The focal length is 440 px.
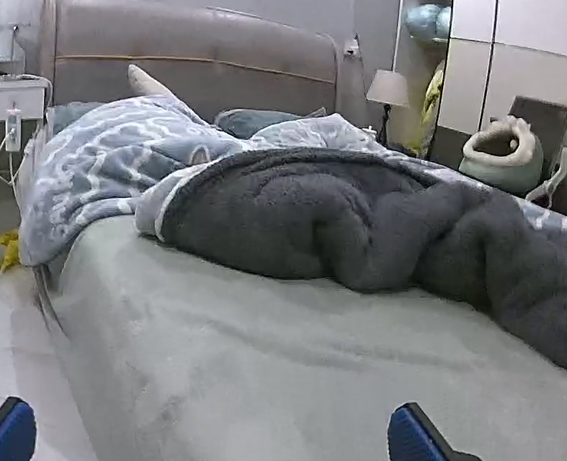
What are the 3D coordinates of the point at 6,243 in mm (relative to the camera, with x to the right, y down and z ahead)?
(-987, 28, 1370)

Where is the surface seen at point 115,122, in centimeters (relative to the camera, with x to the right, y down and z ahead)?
(-42.8, -29.1, 107.7)

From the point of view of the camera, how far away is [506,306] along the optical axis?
0.565 meters

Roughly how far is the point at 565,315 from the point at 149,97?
128.4 centimetres

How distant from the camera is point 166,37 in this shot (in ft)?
5.637

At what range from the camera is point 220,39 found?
1876 millimetres

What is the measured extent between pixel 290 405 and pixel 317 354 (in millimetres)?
84

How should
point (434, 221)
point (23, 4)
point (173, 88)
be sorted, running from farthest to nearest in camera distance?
point (173, 88) > point (23, 4) > point (434, 221)

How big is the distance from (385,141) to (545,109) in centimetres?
106.9

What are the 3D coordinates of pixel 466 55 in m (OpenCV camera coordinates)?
(1.135, -1.064, 2.381)

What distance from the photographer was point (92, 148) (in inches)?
38.58

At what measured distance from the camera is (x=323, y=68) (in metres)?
2.268

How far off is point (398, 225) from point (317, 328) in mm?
214

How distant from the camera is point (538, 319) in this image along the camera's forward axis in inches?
20.41

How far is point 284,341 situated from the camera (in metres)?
0.446

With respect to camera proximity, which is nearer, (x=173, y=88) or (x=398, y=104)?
(x=173, y=88)

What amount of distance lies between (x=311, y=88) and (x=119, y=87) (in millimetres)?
1013

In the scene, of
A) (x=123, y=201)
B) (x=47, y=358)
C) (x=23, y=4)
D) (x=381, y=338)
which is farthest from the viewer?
(x=23, y=4)

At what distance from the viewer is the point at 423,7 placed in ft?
8.591

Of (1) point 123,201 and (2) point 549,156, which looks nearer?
(1) point 123,201

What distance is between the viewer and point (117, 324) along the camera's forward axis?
52.4cm

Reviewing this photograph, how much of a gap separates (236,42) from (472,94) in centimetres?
140.7

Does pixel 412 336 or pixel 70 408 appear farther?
pixel 70 408
